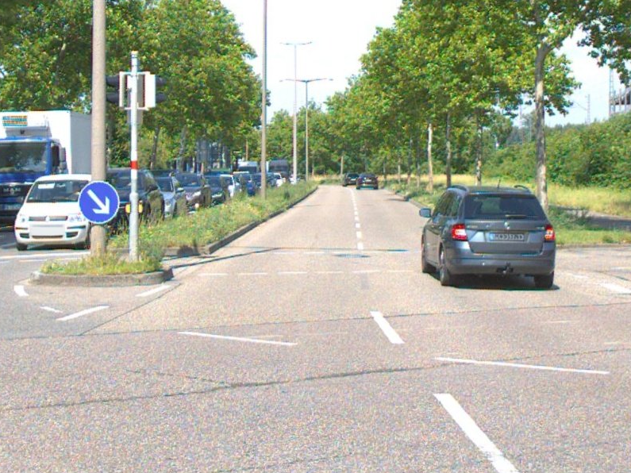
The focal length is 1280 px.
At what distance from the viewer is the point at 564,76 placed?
51.9 metres

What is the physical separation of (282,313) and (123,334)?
2418mm

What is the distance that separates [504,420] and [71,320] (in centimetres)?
706

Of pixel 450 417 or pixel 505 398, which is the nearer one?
pixel 450 417

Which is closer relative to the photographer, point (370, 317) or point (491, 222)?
point (370, 317)

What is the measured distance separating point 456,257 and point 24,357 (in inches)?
324

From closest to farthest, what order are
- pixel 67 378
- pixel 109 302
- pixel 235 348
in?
pixel 67 378 < pixel 235 348 < pixel 109 302

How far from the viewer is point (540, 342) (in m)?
12.4

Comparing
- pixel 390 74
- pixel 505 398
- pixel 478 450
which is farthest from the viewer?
pixel 390 74

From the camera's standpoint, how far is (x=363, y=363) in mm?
10865

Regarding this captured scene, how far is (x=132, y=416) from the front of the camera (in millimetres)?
8465

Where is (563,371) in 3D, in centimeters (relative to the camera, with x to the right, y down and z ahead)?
(204, 105, 1066)

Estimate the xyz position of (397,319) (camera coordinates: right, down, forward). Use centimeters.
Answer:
(92, 88, 1447)

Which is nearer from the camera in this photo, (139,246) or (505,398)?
(505,398)

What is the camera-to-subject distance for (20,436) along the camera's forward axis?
25.2 feet

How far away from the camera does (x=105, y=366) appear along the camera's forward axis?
1066cm

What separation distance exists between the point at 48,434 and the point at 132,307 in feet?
25.1

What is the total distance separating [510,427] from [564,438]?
46 centimetres

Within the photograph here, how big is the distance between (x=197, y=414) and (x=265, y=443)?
1.14 meters

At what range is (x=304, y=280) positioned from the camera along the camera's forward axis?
19697 millimetres

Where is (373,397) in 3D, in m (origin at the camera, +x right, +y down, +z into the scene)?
(0.41, 1.08, 9.19)

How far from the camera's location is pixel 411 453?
7358mm

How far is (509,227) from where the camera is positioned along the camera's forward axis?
17.9 m
